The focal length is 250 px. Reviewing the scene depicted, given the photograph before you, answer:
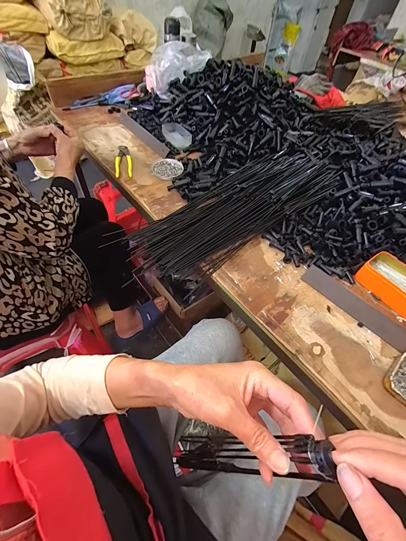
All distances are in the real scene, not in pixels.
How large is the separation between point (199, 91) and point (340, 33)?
1701mm

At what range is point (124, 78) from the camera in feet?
3.349

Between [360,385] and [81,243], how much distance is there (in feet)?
2.714

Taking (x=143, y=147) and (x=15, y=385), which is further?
(x=143, y=147)

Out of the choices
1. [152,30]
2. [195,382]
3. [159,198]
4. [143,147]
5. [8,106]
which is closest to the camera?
[195,382]

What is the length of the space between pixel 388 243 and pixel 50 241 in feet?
2.350

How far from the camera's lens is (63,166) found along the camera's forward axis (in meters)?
0.604

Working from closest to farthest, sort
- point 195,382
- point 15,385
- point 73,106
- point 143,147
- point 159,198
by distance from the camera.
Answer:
point 195,382 → point 15,385 → point 159,198 → point 143,147 → point 73,106

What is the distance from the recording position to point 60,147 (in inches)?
25.27

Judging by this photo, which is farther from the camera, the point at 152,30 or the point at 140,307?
the point at 152,30

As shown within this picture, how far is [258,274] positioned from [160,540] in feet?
1.456

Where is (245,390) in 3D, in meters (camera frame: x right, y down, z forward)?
(0.039, 0.109, 0.229)

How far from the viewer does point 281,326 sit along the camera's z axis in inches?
18.44

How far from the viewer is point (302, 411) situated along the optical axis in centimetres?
20.3

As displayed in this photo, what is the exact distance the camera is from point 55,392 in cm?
32.4

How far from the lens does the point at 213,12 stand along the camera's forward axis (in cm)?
206.2

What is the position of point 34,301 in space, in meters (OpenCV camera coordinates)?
(-0.392, 0.072, 0.585)

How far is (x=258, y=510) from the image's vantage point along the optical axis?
370 mm

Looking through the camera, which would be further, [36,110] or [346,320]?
[36,110]

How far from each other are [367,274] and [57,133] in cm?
83.8

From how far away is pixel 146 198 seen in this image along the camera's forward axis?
66.9 centimetres

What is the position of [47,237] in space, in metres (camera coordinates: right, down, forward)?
(-0.325, -0.070, 0.525)

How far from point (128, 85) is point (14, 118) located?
100.3cm
